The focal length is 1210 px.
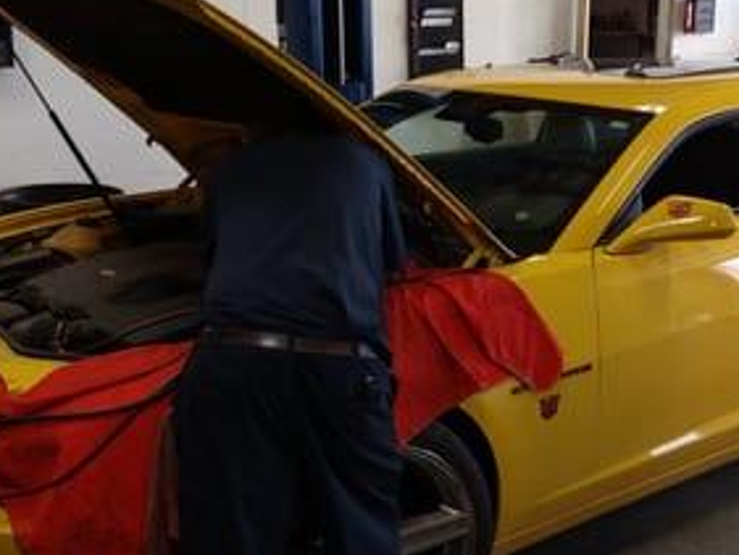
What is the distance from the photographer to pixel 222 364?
219cm

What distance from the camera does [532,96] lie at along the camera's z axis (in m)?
3.54

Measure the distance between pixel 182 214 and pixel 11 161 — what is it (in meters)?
2.97

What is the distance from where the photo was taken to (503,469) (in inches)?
109

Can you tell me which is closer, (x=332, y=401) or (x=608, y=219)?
(x=332, y=401)

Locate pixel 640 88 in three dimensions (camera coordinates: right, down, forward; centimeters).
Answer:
(79, -55, 347)

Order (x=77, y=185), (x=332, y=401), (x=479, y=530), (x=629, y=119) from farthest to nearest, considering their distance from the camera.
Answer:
(x=77, y=185), (x=629, y=119), (x=479, y=530), (x=332, y=401)

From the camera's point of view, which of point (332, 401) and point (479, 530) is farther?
point (479, 530)

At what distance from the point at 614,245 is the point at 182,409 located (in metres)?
1.23

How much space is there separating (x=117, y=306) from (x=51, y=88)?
3745 millimetres

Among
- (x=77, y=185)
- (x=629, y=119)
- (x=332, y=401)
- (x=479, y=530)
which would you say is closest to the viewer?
(x=332, y=401)

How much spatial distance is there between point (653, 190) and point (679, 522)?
110cm

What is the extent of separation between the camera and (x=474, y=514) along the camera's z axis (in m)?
2.70

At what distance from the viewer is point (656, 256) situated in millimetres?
3033

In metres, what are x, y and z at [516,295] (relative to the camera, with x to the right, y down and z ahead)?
(0.33, 0.04, 2.71)

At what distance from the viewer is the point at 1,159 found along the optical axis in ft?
20.2

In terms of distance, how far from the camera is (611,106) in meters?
3.36

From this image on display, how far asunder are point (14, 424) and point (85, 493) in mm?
213

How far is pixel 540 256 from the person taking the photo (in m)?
2.88

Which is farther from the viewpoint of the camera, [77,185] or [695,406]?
[77,185]

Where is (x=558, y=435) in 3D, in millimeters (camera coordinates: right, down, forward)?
(456, 380, 2871)

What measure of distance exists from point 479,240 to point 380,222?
47 centimetres

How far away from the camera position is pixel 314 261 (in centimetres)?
224
